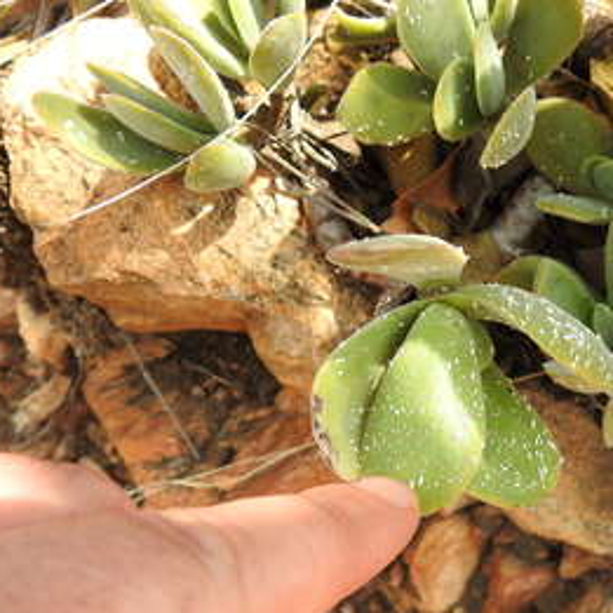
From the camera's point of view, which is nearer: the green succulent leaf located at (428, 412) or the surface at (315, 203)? The green succulent leaf located at (428, 412).
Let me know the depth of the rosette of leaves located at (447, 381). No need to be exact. 17 cm.
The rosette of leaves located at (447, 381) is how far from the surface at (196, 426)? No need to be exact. 10 cm.
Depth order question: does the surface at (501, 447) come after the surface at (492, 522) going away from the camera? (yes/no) No.
